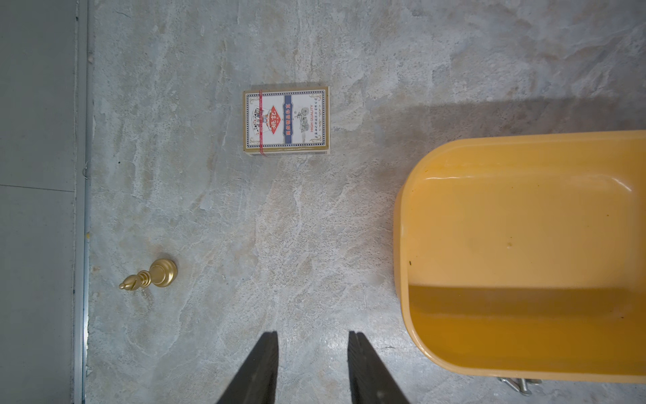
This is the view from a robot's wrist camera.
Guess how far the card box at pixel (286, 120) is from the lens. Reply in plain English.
Maybe 22.3 cm.
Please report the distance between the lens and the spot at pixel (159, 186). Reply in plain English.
25.5 cm from the camera.
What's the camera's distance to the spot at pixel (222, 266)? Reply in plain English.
The camera is 24.8 cm from the spot at pixel (222, 266).
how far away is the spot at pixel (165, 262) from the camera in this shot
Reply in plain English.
About 24.4 cm.
